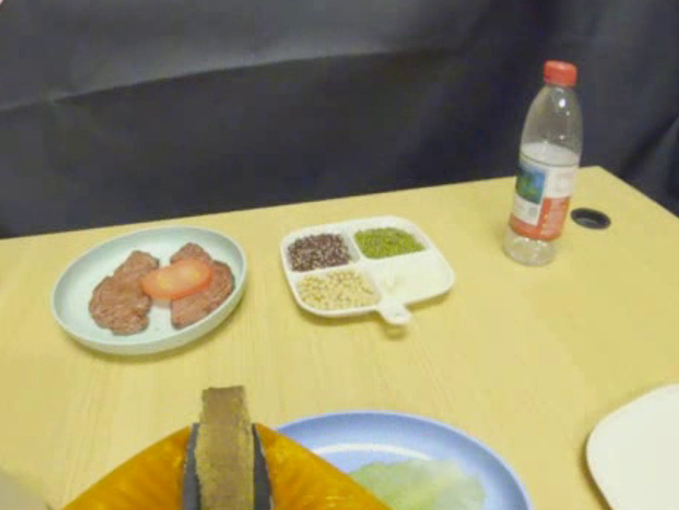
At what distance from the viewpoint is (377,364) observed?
0.38 metres

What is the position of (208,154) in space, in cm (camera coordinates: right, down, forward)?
(-19.3, -17.3, 67.4)

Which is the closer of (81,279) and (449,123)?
(81,279)

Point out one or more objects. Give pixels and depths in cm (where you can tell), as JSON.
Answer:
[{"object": "white divided dish", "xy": [423, 279], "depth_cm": 45.8}, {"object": "blue plate", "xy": [467, 463], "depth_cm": 26.3}, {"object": "red cap", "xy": [561, 75], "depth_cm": 37.3}, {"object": "red tomato slice", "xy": [177, 279], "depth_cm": 44.3}, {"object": "small white square tray", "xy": [669, 460]}, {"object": "wooden table", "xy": [556, 345], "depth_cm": 38.2}]

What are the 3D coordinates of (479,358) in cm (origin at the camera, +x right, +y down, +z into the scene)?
(12.0, 9.9, 37.7)

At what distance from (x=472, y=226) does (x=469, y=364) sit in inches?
9.77

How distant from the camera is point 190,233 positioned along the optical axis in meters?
0.52

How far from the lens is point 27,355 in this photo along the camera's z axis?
1.189 feet

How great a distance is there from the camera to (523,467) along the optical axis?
10.91 inches

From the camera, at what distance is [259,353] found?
1.275 feet

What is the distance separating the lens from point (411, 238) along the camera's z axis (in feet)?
1.74

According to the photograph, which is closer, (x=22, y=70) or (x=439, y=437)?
(x=439, y=437)

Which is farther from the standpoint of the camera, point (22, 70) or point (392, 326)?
point (22, 70)

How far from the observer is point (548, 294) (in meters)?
0.45

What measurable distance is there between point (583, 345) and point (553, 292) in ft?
0.28

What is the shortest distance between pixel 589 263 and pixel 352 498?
47.9 centimetres

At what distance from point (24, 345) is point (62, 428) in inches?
5.19

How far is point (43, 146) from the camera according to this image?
58.7cm
